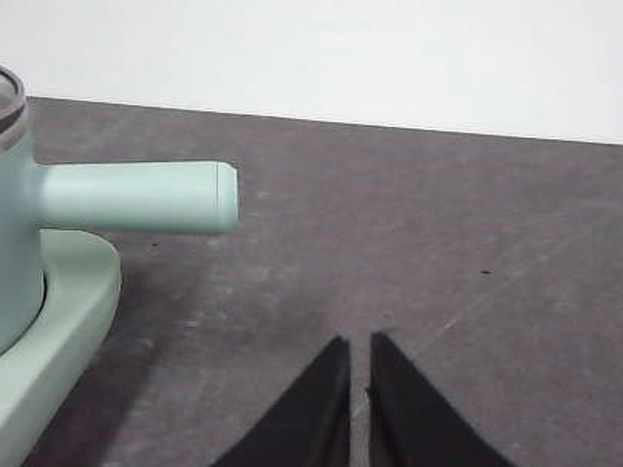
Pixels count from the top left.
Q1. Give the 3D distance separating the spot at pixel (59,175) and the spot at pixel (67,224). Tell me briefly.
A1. Approximately 2.0 cm.

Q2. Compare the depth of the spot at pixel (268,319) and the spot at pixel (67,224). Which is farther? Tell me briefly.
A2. The spot at pixel (268,319) sits farther back.

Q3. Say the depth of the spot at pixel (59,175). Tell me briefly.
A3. Somewhere near 28.8 cm.

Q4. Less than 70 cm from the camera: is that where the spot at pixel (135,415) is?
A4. Yep

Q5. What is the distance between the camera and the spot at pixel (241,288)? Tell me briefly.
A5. Close to 44.1 cm.

